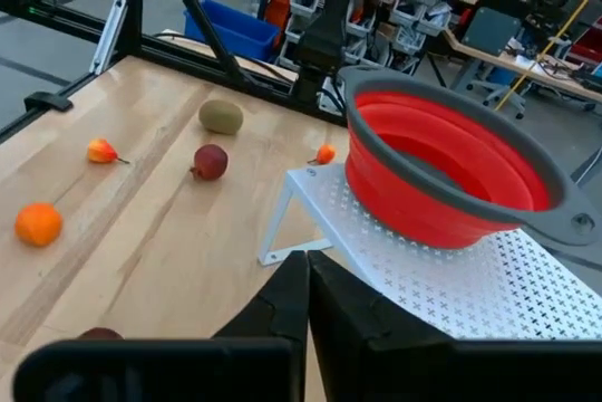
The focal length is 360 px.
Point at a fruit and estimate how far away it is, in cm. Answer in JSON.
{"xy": [38, 222], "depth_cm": 35.6}
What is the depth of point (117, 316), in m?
0.336
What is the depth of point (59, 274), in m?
0.351
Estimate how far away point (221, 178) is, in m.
0.520
